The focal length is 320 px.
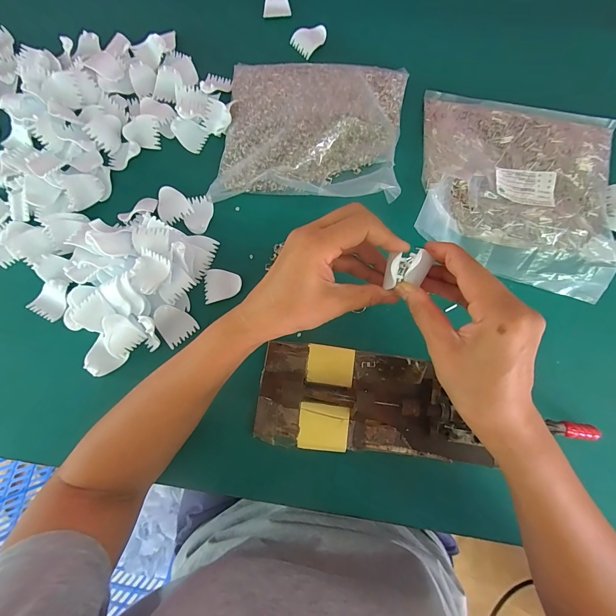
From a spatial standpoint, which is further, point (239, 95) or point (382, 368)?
point (239, 95)

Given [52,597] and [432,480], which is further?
[432,480]

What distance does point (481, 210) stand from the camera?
1.279 feet

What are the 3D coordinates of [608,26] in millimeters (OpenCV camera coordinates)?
(438, -411, 470)

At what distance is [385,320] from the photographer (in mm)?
374

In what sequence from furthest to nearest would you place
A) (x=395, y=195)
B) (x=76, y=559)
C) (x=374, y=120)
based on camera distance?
(x=374, y=120)
(x=395, y=195)
(x=76, y=559)

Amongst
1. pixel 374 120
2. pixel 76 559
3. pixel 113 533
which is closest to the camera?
pixel 76 559

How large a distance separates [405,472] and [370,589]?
14.9cm

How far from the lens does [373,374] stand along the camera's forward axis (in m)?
0.352

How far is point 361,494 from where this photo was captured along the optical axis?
0.390 meters

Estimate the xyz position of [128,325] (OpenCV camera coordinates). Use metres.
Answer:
(-0.195, 0.019, 0.349)

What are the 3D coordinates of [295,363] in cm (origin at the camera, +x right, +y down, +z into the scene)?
(-1.4, 6.1, 35.6)

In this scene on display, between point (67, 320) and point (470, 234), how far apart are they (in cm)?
47.0

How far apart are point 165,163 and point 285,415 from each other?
13.88 inches

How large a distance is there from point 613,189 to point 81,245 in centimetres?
63.5

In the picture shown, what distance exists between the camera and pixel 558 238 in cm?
37.2

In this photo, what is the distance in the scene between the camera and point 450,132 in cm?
41.5

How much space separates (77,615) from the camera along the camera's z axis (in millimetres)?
208

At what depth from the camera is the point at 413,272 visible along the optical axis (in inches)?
10.13

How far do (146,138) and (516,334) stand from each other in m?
0.470

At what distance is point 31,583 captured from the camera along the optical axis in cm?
20.2

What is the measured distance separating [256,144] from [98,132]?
0.204 meters
